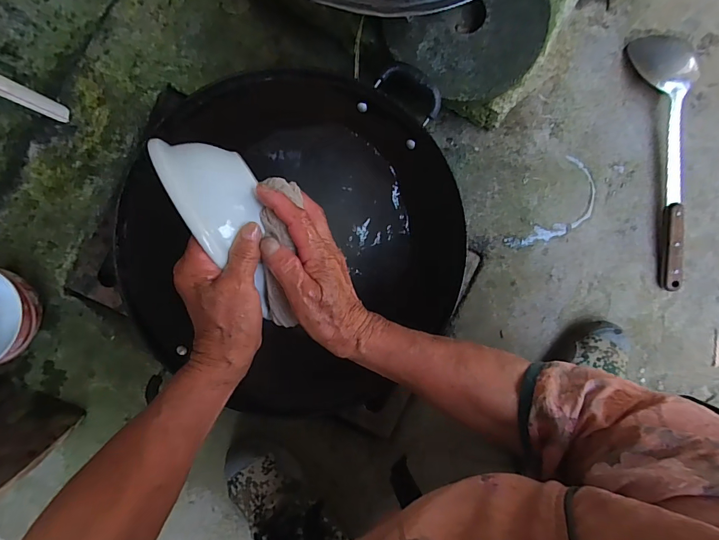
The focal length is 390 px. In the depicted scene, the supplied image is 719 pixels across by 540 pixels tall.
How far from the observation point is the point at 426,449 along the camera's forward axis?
572 mm

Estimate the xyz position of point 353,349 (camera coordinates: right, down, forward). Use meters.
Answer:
(-0.005, 0.066, 0.329)

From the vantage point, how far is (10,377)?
554mm

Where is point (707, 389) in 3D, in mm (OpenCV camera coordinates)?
(536, 185, 606)

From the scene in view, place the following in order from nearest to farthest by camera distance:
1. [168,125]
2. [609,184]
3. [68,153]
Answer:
[168,125]
[68,153]
[609,184]

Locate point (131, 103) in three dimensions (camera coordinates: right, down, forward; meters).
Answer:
(-0.306, -0.223, 0.528)

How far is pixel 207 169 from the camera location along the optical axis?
33.1 cm

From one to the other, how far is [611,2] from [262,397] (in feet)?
2.46

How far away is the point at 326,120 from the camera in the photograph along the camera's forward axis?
0.49 m

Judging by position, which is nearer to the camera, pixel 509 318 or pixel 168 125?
pixel 168 125

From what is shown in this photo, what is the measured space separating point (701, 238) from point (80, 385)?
931mm

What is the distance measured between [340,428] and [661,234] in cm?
55.5

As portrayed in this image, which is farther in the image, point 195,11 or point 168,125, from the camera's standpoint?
point 195,11

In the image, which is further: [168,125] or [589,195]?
[589,195]

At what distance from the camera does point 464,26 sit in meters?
0.49

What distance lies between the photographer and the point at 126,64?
20.60 inches

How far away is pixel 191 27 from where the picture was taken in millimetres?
531

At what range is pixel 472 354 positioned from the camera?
0.32m

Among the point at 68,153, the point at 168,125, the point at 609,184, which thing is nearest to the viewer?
the point at 168,125

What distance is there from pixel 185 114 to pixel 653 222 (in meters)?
0.65

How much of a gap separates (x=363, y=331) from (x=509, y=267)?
33.3 cm

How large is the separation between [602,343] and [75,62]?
0.80 meters

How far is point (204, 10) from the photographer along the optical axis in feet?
1.74
